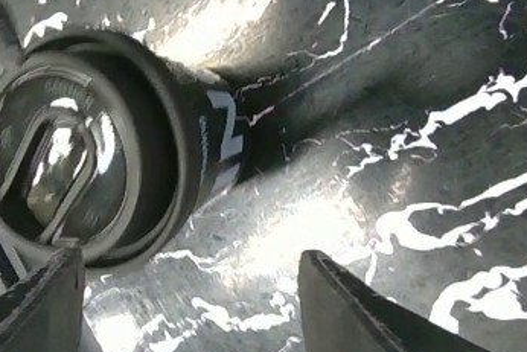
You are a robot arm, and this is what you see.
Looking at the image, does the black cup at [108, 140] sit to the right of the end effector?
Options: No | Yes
No

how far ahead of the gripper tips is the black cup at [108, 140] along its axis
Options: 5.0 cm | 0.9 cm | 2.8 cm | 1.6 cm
5.0 cm

